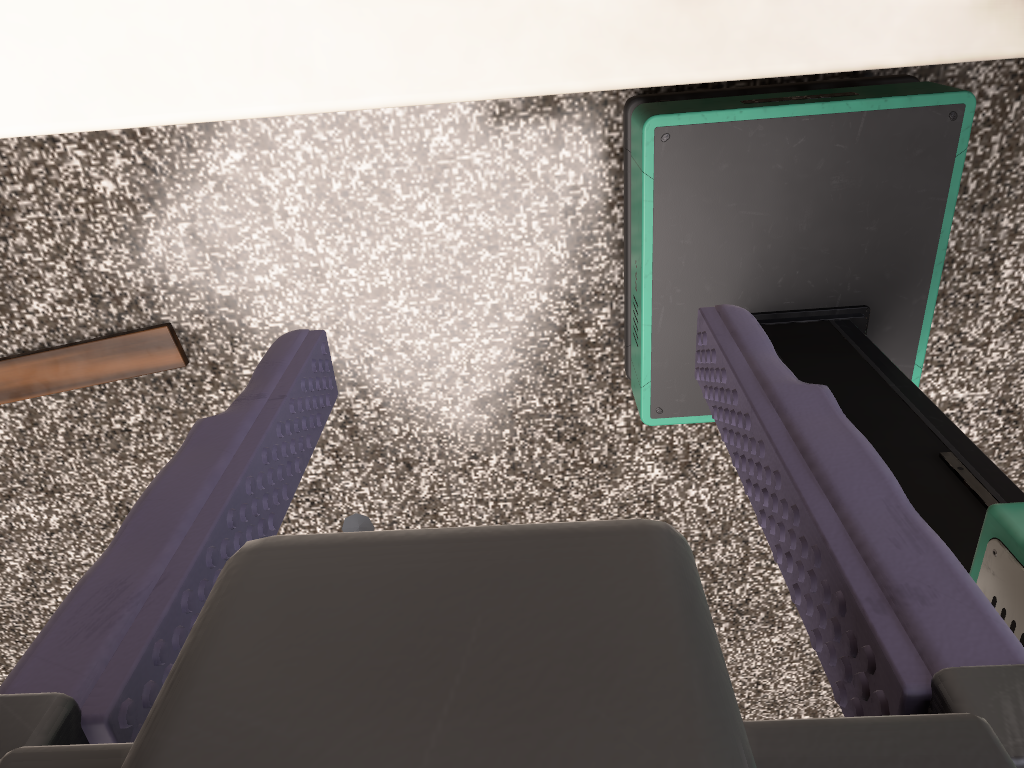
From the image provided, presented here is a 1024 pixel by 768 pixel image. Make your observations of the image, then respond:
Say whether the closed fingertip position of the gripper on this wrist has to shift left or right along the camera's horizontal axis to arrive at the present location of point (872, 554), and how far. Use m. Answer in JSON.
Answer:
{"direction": "right", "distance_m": 0.043}

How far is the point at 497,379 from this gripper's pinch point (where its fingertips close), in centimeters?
117.1

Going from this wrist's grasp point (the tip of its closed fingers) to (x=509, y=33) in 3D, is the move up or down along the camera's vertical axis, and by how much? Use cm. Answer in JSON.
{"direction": "up", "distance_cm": 19.3}

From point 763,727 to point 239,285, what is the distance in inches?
51.10

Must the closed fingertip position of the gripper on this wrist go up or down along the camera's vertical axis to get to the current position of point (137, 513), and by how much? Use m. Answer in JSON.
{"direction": "down", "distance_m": 0.026}

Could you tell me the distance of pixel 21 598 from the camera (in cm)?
157.9

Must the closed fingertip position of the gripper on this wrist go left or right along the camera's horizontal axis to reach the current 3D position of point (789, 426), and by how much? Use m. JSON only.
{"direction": "right", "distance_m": 0.043}

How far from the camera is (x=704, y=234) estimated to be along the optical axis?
38.08 inches

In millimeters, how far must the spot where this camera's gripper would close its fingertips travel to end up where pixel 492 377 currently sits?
1169

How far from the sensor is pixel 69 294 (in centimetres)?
126.0

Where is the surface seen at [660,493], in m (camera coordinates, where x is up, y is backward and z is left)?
(-0.211, -1.458, -0.287)

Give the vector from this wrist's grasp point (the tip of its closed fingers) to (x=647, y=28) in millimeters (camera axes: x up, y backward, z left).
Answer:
(195, -261, -77)

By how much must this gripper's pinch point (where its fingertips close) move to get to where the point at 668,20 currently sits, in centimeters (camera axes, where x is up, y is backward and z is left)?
(19.9, -25.9, -8.9)

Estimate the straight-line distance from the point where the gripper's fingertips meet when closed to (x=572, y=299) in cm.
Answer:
111.2

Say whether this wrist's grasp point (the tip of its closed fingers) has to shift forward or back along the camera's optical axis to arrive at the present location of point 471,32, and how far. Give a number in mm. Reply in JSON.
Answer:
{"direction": "forward", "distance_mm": 262}

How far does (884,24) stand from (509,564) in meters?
0.488

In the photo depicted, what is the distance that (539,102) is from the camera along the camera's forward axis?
1.120 meters

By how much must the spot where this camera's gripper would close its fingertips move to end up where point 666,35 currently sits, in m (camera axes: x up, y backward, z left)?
(0.192, -0.263, -0.088)

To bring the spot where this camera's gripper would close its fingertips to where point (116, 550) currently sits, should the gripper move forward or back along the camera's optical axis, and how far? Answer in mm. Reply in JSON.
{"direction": "back", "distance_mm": 67}

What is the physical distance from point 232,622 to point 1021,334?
1.546 metres
